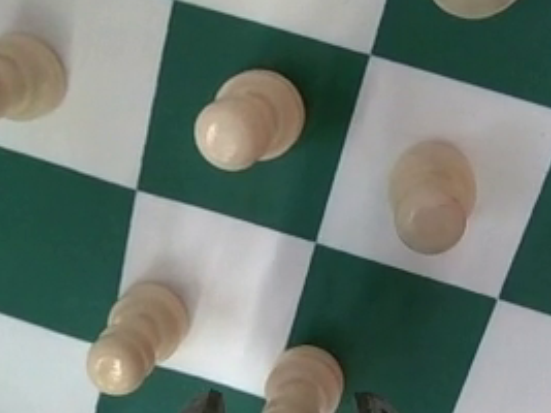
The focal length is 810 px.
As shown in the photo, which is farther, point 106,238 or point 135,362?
point 106,238

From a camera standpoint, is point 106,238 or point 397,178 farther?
point 106,238

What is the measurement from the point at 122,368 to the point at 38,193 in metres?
0.045

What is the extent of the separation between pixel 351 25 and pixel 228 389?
0.079 m

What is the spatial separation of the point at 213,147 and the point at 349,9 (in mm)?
38

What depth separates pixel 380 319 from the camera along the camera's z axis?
161 millimetres

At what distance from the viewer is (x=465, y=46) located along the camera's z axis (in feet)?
0.473

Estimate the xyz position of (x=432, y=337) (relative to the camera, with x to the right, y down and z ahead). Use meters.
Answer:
(0.031, 0.026, 0.159)

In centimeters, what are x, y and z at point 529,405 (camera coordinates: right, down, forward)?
(5.2, 4.0, 15.9)

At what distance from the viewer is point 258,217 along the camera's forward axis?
16.0cm

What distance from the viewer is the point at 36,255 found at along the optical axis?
0.566ft

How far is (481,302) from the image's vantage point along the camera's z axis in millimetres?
156

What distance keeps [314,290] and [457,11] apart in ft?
0.221

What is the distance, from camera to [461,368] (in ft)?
0.524

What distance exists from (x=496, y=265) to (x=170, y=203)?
0.213 feet

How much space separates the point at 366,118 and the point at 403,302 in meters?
0.037

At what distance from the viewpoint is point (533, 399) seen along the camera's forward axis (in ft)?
0.520

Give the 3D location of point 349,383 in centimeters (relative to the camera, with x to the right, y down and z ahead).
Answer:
(1.6, 3.7, 16.6)

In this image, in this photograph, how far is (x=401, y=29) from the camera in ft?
0.479

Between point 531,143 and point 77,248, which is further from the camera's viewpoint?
point 77,248

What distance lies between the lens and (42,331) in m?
0.177
